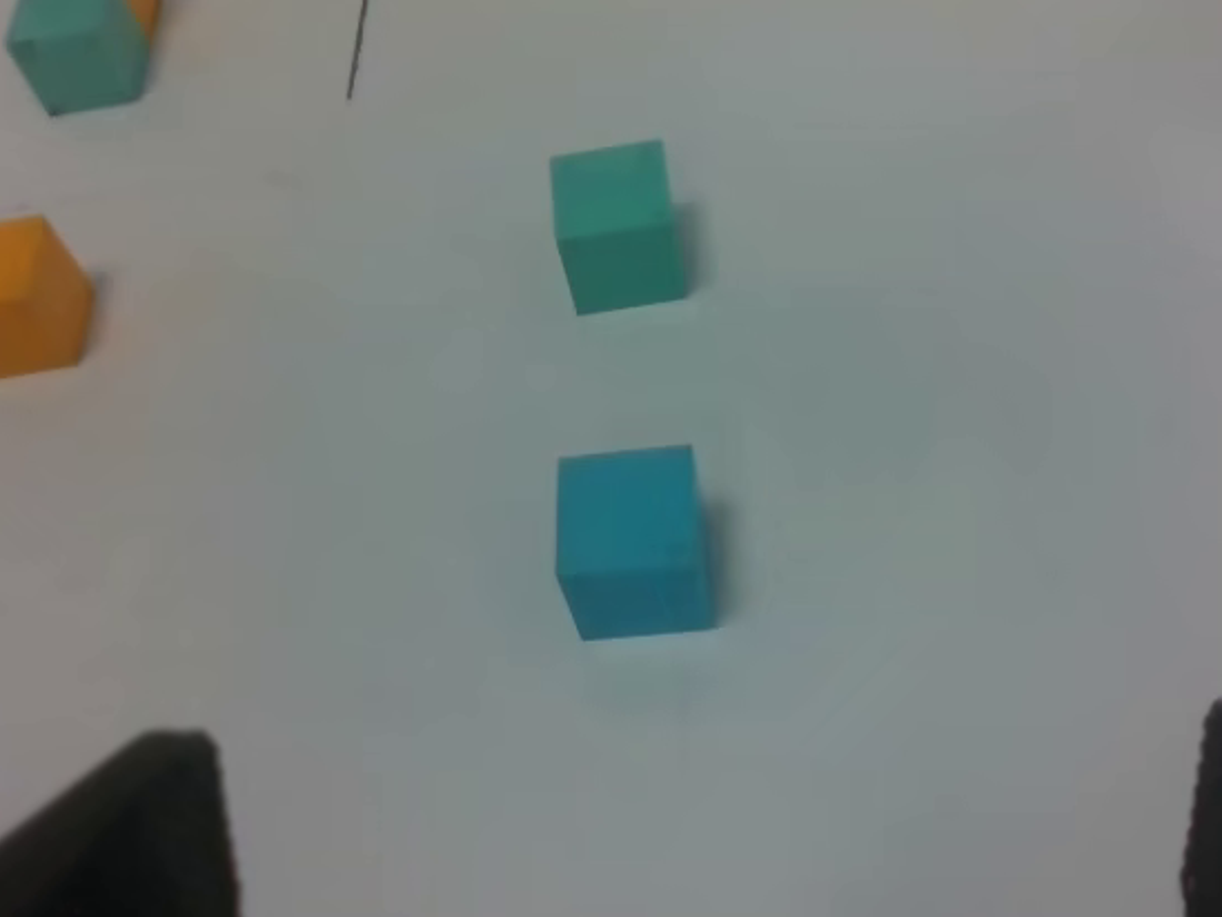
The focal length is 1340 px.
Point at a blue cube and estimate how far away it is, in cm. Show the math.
Position in the image: (637, 541)
Endpoints: (621, 453), (640, 634)
Size in pixels = √((640 - 621)² + (634 - 453)²) = 182 px
Actual size ≈ 5.4 cm
Depth = focal length × actual size / size in pixels = 1340 × 5.4 / 182 = 39.8 cm
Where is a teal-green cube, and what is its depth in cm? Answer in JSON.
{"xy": [615, 223], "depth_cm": 45.5}
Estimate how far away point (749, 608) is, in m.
0.400
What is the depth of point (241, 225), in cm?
53.8
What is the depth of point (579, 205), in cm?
46.2
